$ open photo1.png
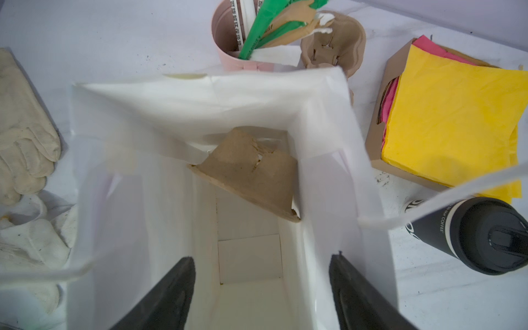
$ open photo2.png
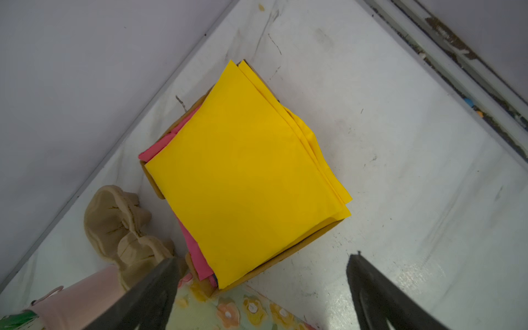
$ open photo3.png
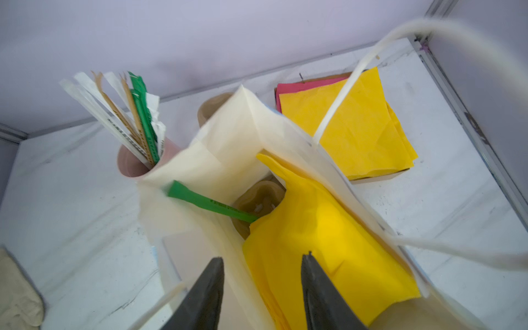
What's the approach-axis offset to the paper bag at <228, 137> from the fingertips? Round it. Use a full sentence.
The remaining forward travel before the fingers are even with the paper bag at <228, 137> is 9 centimetres.

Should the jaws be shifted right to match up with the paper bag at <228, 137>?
No.

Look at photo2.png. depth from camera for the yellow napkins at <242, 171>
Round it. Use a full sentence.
Measured from the camera, the yellow napkins at <242, 171> is 24 centimetres away.

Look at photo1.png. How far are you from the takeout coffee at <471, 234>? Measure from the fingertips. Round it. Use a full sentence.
Measured from the fingertips, the takeout coffee at <471, 234> is 29 centimetres away.

